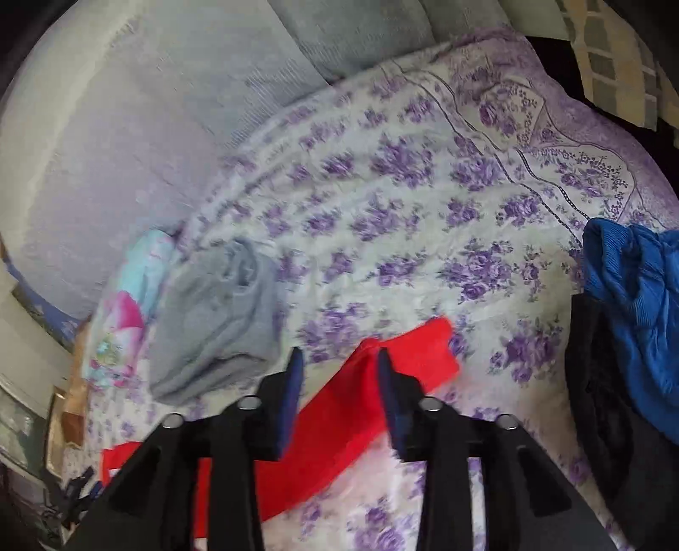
Which is nearer in depth, pixel (471, 251) or pixel (388, 195)?
Answer:
pixel (471, 251)
How far from the camera would you say pixel (153, 260) is (mm)?
Answer:
569
Is it more than 180 millimeters from the camera to pixel (297, 95)?
Answer:
Yes
